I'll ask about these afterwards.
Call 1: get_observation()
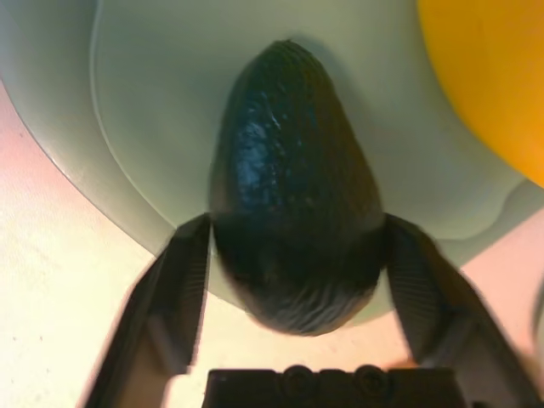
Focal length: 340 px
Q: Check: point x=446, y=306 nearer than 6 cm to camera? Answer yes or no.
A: No
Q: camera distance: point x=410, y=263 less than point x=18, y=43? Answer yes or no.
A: Yes
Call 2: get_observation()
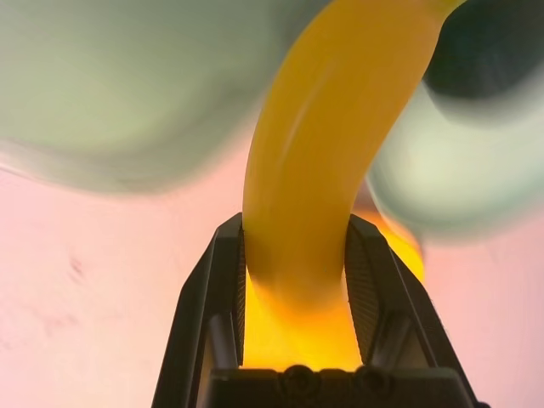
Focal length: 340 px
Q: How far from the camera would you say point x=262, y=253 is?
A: Around 11 cm.
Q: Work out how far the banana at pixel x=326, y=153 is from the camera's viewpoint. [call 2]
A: Roughly 9 cm from the viewpoint.
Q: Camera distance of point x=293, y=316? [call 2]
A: Somewhere near 12 cm.
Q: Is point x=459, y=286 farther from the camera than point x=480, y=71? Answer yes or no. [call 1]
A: No
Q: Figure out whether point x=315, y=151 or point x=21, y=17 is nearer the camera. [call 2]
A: That would be point x=315, y=151.
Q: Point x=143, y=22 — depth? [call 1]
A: Point x=143, y=22 sits about 11 cm away.
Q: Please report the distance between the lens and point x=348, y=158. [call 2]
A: The depth is 10 cm.
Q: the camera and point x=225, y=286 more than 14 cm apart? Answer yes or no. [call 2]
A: No
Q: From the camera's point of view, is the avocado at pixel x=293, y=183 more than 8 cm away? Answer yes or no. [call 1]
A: Yes
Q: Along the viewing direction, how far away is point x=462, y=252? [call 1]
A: About 16 cm.
